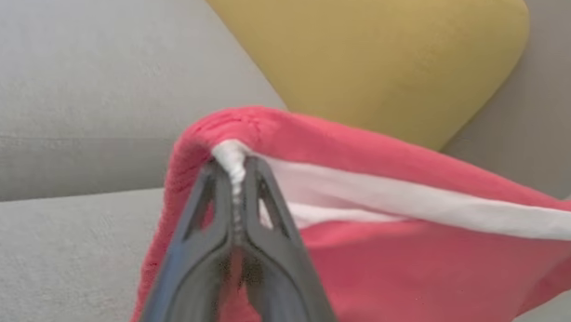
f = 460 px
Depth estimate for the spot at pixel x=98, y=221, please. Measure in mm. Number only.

383

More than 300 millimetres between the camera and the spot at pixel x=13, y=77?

Yes

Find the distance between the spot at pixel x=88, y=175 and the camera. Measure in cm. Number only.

50.6

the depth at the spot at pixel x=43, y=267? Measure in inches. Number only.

12.6

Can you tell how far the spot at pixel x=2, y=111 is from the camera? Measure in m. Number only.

0.442

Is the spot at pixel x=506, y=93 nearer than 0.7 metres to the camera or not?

No

